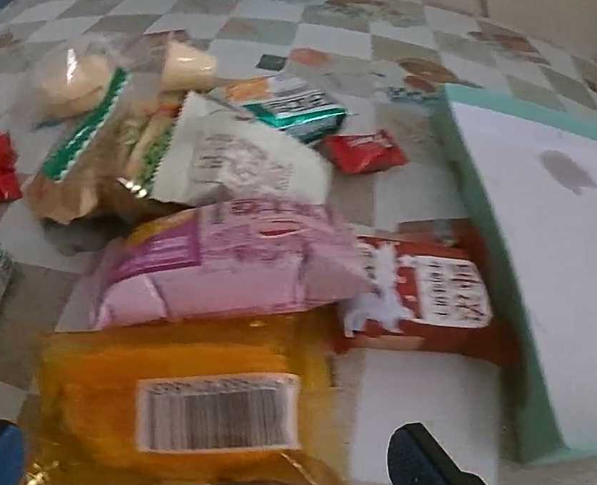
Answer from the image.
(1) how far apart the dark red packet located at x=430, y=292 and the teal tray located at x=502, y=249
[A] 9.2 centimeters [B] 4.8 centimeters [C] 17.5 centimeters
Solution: B
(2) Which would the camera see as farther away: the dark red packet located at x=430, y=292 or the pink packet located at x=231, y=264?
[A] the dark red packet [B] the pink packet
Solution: A
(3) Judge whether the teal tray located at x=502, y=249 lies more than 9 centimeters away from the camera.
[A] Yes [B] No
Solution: A
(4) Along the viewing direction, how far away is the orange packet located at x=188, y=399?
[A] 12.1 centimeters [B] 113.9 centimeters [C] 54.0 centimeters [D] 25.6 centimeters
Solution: A
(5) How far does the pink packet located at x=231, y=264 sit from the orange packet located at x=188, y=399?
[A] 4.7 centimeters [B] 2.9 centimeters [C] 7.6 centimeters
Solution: A
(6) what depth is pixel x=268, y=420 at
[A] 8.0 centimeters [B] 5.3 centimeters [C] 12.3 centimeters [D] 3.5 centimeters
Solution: C
